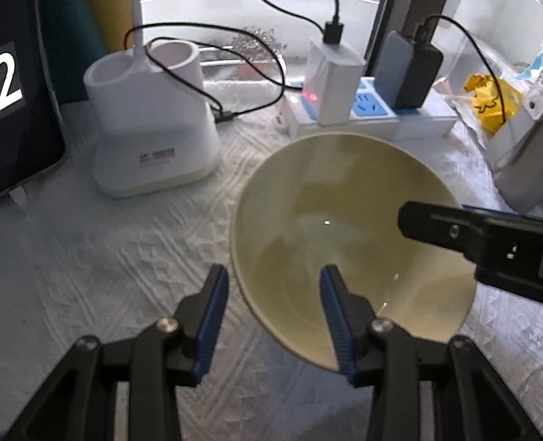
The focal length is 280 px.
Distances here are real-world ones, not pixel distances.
<question>For the log: distance between pixel [476, 190] and pixel [372, 165]?</question>
<answer>6.3 inches.</answer>
<question>Find the distance between pixel [476, 190] and the camera.</question>
<answer>8.6 inches.</answer>
<question>Pixel [372, 165] further away than pixel [83, 154]?</question>
<answer>No.</answer>
<question>What's the z-distance of pixel [204, 341] from the camera?</question>
<answer>3.1 inches.</answer>
